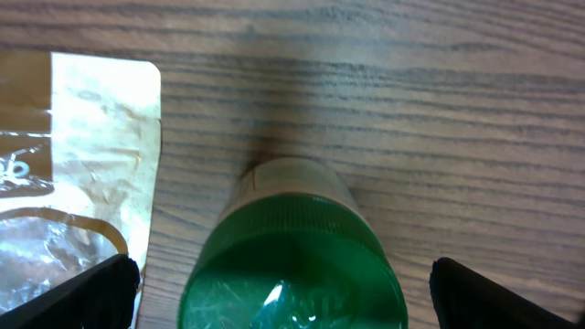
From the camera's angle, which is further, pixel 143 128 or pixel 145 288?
pixel 145 288

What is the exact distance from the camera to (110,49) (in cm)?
14.4

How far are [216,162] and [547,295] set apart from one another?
21.0cm

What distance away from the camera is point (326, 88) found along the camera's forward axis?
5.85 inches

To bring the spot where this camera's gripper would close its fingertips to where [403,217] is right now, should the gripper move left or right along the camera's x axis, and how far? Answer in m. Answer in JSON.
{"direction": "right", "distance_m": 0.063}

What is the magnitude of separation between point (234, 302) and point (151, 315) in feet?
0.449

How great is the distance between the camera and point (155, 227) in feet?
0.544

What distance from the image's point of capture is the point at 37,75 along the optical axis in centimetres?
12.6

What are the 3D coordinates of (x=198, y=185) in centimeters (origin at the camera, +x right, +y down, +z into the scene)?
(-4.9, 1.2, 16.0)

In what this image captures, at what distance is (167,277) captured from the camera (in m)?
0.173

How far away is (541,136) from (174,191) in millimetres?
198

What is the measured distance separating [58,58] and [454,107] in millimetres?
190

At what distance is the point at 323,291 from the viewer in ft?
0.247

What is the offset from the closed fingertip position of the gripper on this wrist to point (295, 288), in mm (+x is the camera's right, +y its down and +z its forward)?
(2, -3, -20)

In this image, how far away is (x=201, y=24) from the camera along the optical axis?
0.465 ft

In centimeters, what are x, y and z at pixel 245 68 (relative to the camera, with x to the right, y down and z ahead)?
(-2.2, -4.7, 14.6)

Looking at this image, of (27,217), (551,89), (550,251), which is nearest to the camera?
(27,217)

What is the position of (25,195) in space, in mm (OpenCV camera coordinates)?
(-111, 13, 124)

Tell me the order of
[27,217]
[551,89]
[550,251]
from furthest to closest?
1. [550,251]
2. [551,89]
3. [27,217]

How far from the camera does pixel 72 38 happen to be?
143mm

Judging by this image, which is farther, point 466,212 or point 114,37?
point 466,212

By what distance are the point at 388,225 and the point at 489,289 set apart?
0.095m

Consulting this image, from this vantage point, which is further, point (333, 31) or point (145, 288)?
point (145, 288)

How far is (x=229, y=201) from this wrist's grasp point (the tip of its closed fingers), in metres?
0.051

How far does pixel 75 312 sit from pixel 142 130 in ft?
0.313

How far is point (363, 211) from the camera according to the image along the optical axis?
16.4 cm

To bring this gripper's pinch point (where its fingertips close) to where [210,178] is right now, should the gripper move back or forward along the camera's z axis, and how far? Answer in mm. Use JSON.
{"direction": "forward", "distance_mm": 64}
